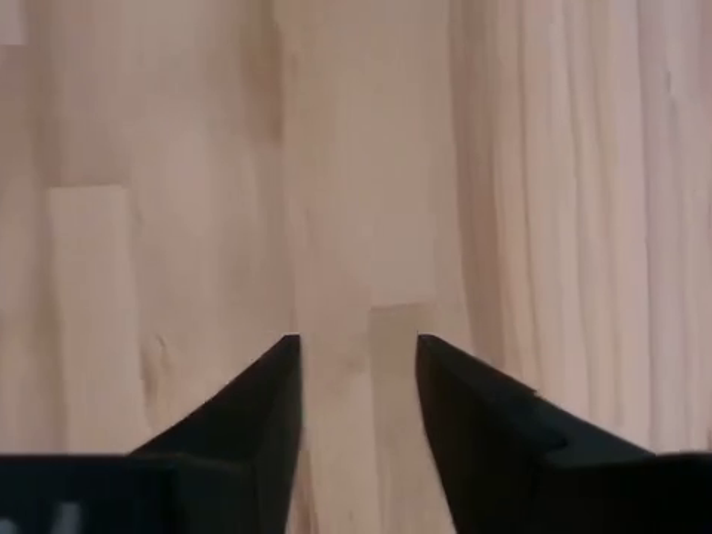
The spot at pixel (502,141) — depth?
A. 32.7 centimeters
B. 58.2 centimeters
A
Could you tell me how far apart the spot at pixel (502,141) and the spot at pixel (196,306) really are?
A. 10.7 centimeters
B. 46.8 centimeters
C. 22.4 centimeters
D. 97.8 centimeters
C
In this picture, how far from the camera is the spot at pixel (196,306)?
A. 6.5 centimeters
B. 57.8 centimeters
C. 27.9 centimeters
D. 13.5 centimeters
C
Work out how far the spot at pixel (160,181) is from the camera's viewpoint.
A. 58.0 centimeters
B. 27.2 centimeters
B
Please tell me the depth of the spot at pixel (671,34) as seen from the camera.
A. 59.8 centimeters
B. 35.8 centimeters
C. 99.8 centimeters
B
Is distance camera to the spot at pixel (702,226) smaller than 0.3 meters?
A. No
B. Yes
A
